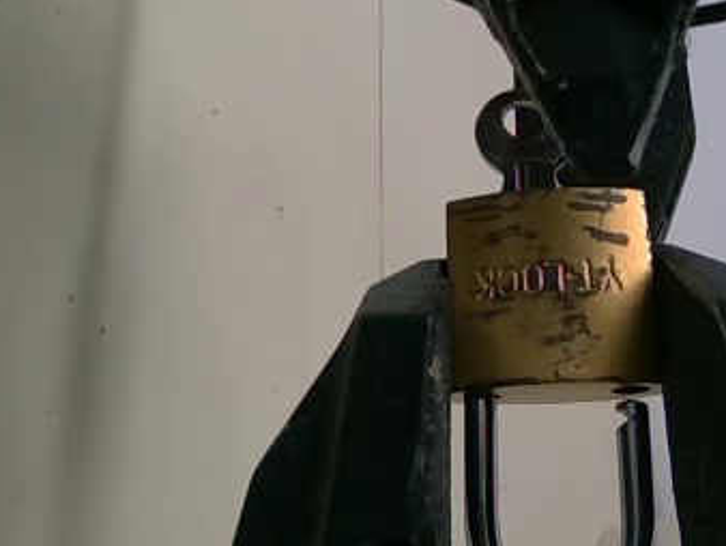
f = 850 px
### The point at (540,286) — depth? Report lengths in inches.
3.6

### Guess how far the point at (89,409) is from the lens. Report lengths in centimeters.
19.8

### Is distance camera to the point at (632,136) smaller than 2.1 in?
no

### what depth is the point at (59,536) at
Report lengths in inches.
7.3

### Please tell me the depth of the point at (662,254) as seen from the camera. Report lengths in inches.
3.6

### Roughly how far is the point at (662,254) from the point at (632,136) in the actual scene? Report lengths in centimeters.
1.4

